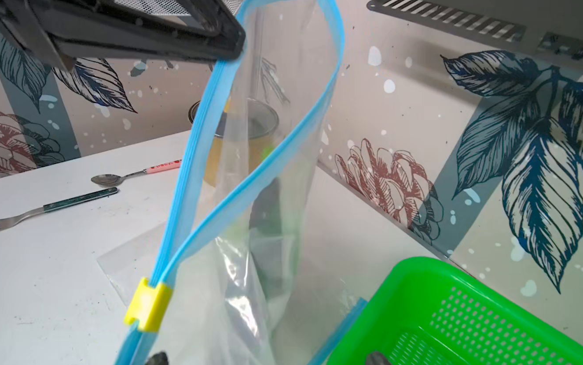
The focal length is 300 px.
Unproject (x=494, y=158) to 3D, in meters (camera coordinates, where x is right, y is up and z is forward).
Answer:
(0.319, 0.033, 0.500)

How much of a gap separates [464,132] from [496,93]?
0.220ft

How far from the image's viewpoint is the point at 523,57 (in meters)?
0.446

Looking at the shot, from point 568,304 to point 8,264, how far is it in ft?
2.720

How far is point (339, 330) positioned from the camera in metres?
0.411

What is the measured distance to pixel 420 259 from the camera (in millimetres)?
406

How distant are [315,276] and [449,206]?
0.282 meters

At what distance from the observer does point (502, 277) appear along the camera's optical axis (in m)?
0.529

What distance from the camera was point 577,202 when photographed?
44.3cm

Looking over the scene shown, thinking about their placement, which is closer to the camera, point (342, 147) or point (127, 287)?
point (127, 287)

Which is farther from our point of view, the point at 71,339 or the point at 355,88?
the point at 355,88

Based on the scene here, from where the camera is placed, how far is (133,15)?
115mm

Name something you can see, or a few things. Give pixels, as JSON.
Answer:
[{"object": "yellow slider", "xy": [147, 305]}, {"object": "zip-top bag", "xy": [258, 229]}]

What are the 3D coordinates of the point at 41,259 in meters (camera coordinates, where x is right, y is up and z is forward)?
(-0.370, -0.107, 0.403)

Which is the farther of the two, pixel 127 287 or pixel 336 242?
pixel 336 242

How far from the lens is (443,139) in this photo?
54.6 centimetres

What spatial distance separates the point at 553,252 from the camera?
0.473 metres

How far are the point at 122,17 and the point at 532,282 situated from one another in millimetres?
629
